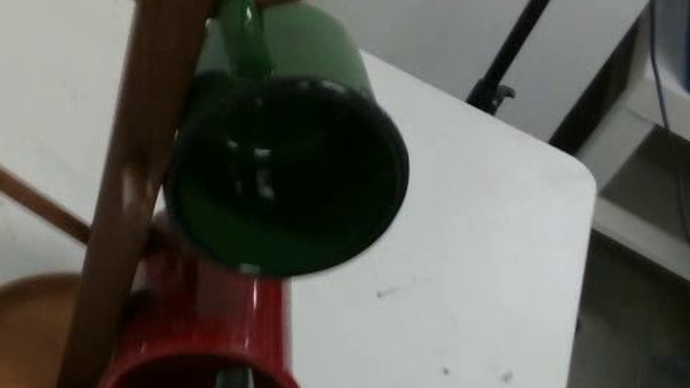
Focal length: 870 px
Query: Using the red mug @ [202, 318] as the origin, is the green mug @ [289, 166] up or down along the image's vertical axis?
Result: up
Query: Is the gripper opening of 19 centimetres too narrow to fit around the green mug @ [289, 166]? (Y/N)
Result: N
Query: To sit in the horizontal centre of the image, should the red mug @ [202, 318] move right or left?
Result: right
